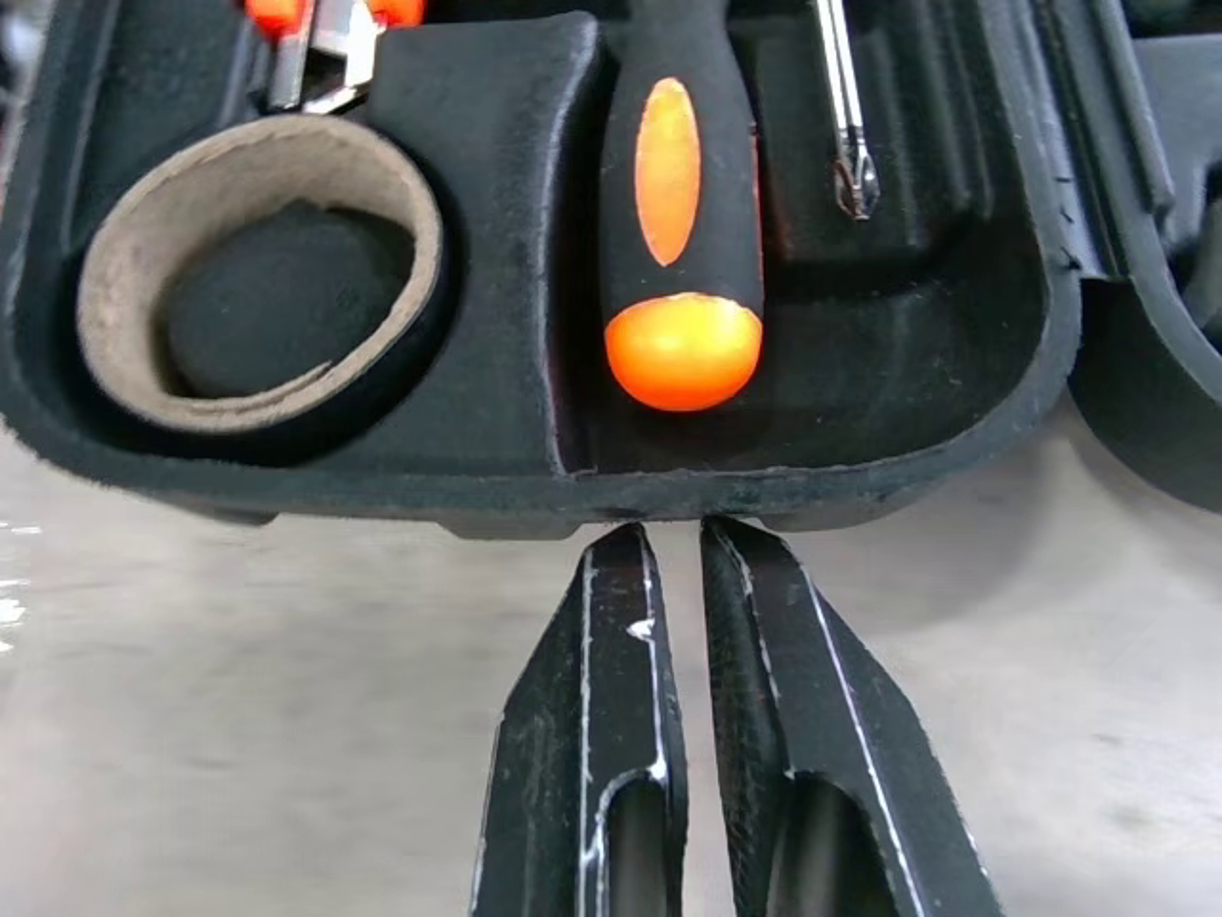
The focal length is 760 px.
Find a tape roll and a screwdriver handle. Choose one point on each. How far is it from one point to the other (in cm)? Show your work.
Tape roll: at (270, 287), depth ≈ 13.2 cm
Screwdriver handle: at (682, 287), depth ≈ 11.5 cm
Difference across the image ≈ 7.1 cm
Depth difference = 13.2 − 11.5 = 1.7 cm
Total distance = √(difference across the image² + depth difference²) = √(7.1² + 1.7²) = 7.3 cm
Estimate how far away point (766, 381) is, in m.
0.13
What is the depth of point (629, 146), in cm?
12.5
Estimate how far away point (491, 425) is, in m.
0.11
